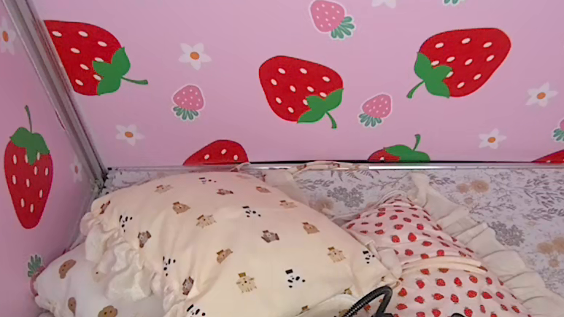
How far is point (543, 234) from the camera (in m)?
1.134
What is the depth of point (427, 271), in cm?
95.2
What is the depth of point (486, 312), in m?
0.926
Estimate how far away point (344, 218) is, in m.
1.150
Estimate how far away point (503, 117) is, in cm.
118.7
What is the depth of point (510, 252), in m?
1.096
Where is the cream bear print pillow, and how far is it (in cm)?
(220, 264), 79.5 cm
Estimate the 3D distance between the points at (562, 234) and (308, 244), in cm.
58.8
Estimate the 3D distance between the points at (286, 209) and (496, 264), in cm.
43.9
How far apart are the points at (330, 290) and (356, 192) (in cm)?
39.7
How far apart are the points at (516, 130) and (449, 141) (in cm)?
15.2
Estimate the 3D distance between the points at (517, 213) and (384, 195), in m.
0.293
